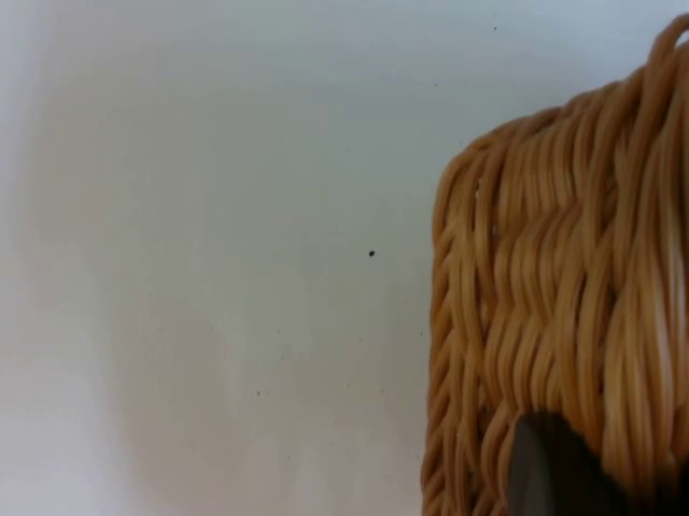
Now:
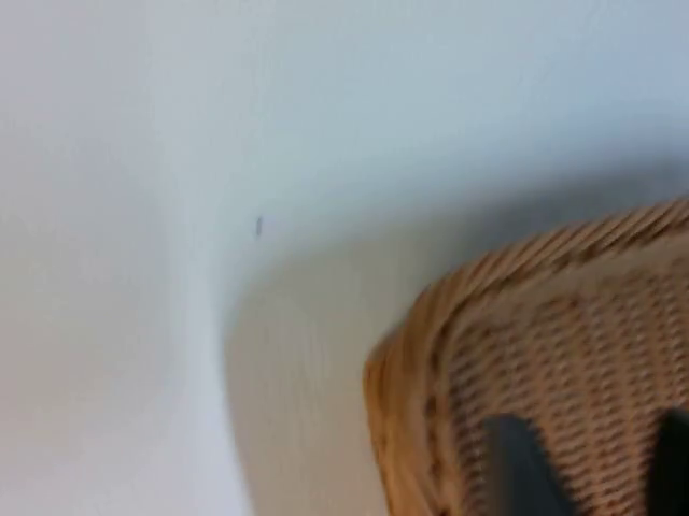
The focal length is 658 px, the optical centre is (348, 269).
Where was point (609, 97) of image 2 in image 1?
out of view
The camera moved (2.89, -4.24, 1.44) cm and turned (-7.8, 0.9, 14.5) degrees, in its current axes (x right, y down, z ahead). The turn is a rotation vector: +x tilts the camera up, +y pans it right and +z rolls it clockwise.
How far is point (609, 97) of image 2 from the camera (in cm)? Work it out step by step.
In image 1: out of view, so can't triangulate
Estimated depth ~ 33.5 cm
